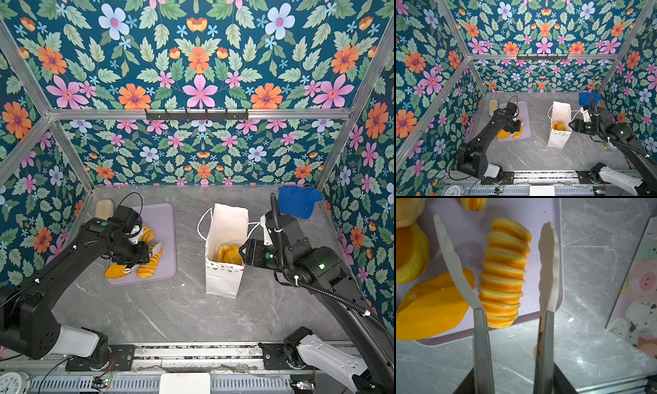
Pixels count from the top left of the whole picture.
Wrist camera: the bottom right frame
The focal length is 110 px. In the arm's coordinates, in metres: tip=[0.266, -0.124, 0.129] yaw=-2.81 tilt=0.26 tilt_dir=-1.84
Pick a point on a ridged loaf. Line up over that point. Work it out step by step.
Ridged loaf: at (504, 273)
Where the gripper would land: (506, 322)
Offset right in the picture ≈ -0.003 m
Offset up in the picture ≈ 0.069 m
Picture right, in the arm's axes = (cos(yaw), sin(yaw)) = (cos(-2.81), sin(-2.81)) = (-0.946, -0.326)
Picture up, in the arm's axes = (-sin(yaw), cos(yaw)) = (0.326, -0.946)
Move = offset right × picture right + offset up × picture up = -0.003 × (-0.946, -0.326) + 0.069 × (0.326, -0.946) = (0.025, -0.064) m
Target = tip + move = (0.266, -0.124) + (0.025, -0.064) = (0.291, -0.188) m
Length of the move = √(0.025² + (-0.064)²) = 0.069 m
Lined up to begin with (within 0.02 m)? 0.069 ≥ 0.02, so no
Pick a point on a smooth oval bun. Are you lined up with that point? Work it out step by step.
Smooth oval bun: at (431, 310)
Where the gripper would land: (506, 322)
Offset right in the picture ≈ -0.091 m
Offset up in the picture ≈ 0.029 m
Picture right, in the arm's axes = (cos(yaw), sin(yaw)) = (cos(-2.81), sin(-2.81)) = (-0.946, -0.326)
Picture up, in the arm's axes = (-sin(yaw), cos(yaw)) = (0.326, -0.946)
Move = offset right × picture right + offset up × picture up = -0.091 × (-0.946, -0.326) + 0.029 × (0.326, -0.946) = (0.096, 0.002) m
Target = tip + move = (0.266, -0.124) + (0.096, 0.002) = (0.362, -0.122) m
Length of the move = √(0.096² + 0.002²) = 0.096 m
Lined up (within 0.02 m)? 0.096 ≥ 0.02, so no
